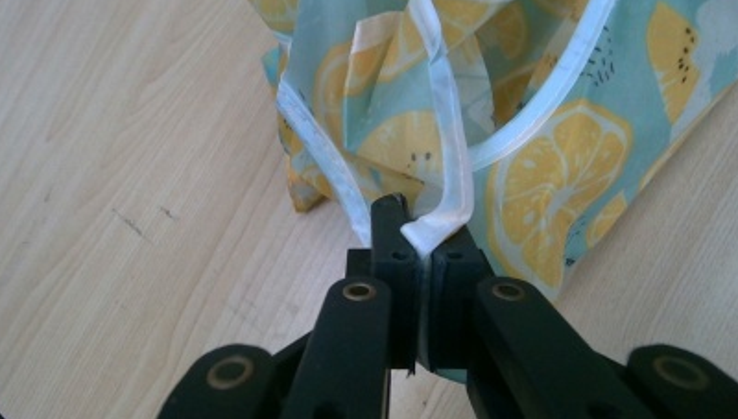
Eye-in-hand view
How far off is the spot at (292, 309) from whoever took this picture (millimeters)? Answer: Approximately 213 mm.
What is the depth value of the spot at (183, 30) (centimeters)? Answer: Approximately 25.4 cm.
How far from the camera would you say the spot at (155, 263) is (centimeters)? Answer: Approximately 23.8 cm.
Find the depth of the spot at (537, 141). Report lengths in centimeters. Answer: Approximately 10.5 cm.
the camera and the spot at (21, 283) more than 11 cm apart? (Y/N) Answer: Y.
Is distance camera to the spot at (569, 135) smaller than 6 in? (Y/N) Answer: Y.
